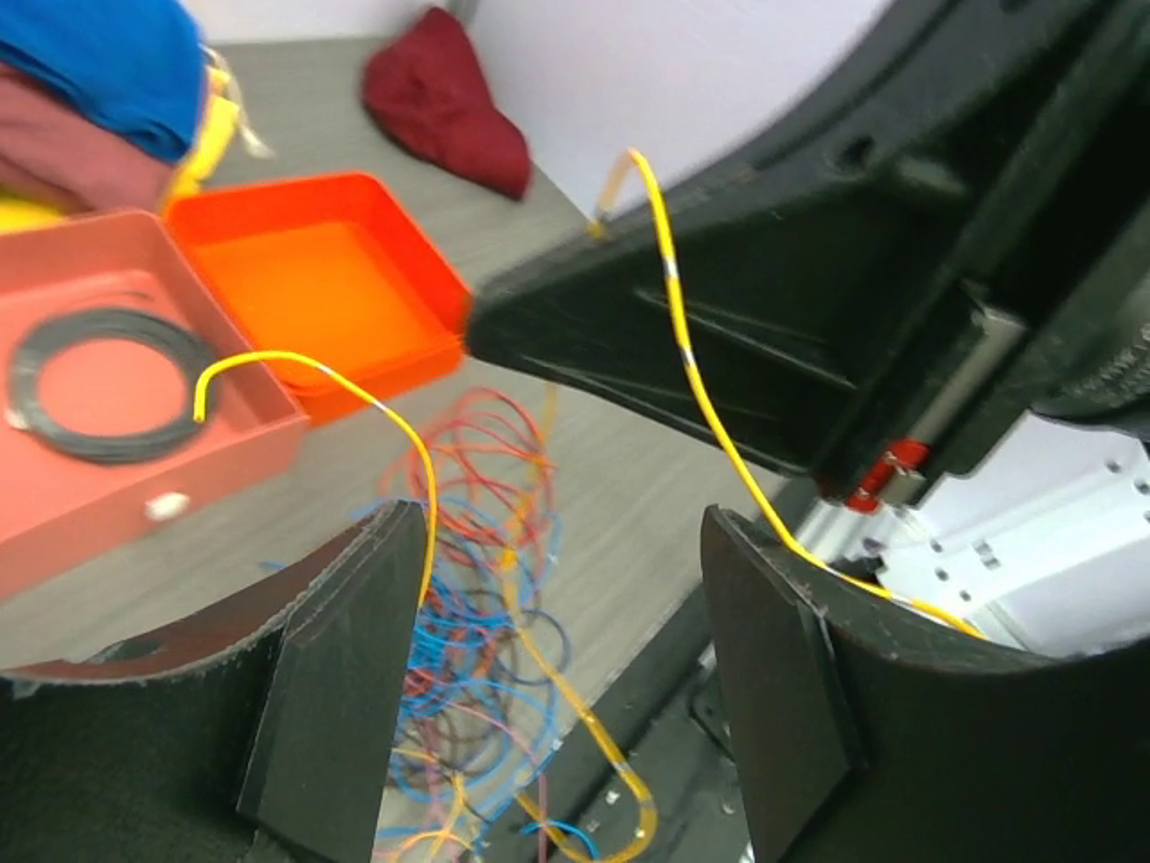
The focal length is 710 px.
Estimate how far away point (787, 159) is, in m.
0.133
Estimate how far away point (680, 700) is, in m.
0.533
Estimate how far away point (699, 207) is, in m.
0.134
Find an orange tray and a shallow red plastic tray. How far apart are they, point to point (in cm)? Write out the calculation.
Orange tray: pixel (320, 268), depth ≈ 59.8 cm
Shallow red plastic tray: pixel (69, 511), depth ≈ 35.4 cm
Difference across the image ≈ 18.5 cm
Depth difference = 59.8 - 35.4 = 24.4 cm
Total distance = √(difference across the image² + depth difference²) = √(18.5² + 24.4²) = 30.6 cm
